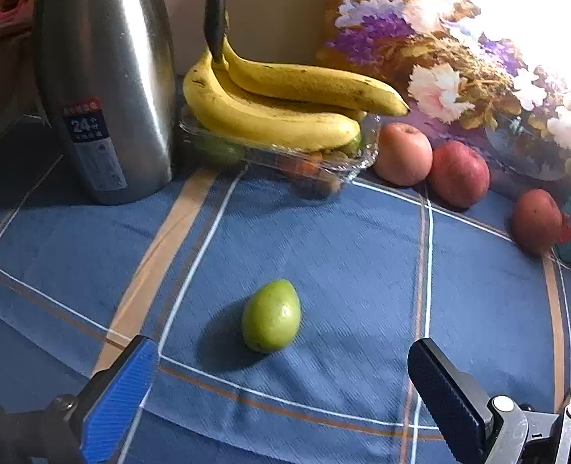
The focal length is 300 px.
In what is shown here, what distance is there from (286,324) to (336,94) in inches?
8.16

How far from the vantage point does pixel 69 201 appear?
0.26 metres

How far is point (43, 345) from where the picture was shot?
0.17 m

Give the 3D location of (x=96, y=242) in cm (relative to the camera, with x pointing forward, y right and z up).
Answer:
(23.5, -17.1, -0.8)

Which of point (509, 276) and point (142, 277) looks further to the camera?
point (509, 276)

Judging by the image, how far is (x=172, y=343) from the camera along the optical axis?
19.7cm

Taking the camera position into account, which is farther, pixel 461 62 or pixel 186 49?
pixel 186 49

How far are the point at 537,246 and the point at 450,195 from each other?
0.14 m

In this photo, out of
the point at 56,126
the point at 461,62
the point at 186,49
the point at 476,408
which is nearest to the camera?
the point at 476,408

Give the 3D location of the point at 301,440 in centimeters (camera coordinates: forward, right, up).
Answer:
(16.9, 1.2, -14.1)

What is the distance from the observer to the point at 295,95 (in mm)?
268

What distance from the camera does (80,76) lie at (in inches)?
6.19

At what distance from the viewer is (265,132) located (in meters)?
0.25

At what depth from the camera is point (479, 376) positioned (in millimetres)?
204

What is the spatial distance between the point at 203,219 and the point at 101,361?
150mm

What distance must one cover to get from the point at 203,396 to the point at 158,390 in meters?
0.03

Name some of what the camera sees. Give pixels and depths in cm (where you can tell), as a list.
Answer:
- green pear-shaped fruit (271, 316): 18.7 cm
- blue striped tablecloth (324, 248): 26.2 cm
- steel thermos jug (103, 66): 16.1 cm
- flower painting (447, 27): 24.2 cm
- clear plastic tray (324, 167)

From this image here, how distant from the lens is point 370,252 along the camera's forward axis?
26.5 cm
